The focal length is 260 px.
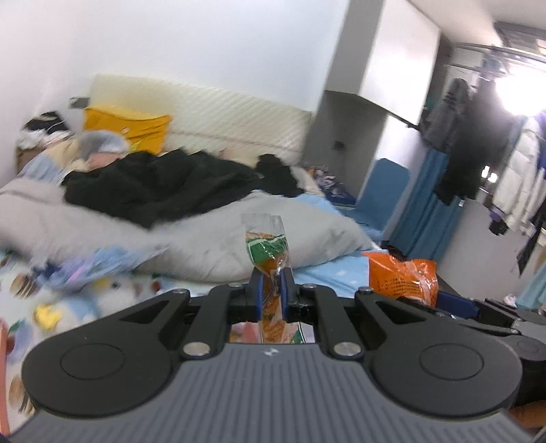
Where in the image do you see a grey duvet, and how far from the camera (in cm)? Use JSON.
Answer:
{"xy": [212, 245], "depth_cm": 74.9}

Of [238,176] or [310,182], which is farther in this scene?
[310,182]

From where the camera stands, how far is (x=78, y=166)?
0.991 metres

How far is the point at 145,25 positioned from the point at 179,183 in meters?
1.538

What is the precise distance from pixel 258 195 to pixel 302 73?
1505 mm

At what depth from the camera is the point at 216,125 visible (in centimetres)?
185.1

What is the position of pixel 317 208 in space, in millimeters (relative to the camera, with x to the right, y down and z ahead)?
(195, -26, 1121)

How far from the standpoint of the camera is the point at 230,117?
186.6cm

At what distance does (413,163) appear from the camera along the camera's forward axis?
2201 millimetres

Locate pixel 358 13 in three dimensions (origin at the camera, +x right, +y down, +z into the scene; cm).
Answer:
(72.4, -171.2, 157.6)

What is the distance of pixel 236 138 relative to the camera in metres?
1.948

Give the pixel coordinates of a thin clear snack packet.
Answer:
[267, 244]

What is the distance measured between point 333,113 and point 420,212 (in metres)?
1.331

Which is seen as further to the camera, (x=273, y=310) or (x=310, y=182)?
(x=310, y=182)

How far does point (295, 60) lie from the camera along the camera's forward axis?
188.9cm

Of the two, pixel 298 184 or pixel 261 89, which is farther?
pixel 261 89

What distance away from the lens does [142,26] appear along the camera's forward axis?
53.08 inches

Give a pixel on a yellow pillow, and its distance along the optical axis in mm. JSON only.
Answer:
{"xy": [126, 128], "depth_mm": 1481}

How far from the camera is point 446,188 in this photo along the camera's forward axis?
1.380m

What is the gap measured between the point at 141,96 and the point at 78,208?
4.164 ft
